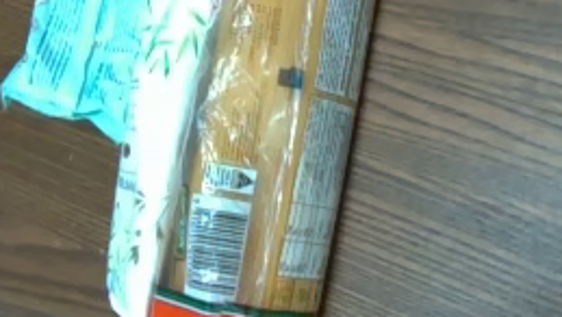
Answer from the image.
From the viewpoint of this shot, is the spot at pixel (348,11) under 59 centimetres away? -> yes
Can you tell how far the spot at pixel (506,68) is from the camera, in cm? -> 31.3
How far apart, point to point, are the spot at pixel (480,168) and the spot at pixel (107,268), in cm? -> 21.2
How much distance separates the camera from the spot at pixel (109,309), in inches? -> 15.5
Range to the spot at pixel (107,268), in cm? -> 39.8
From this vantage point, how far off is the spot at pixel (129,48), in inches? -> 14.9
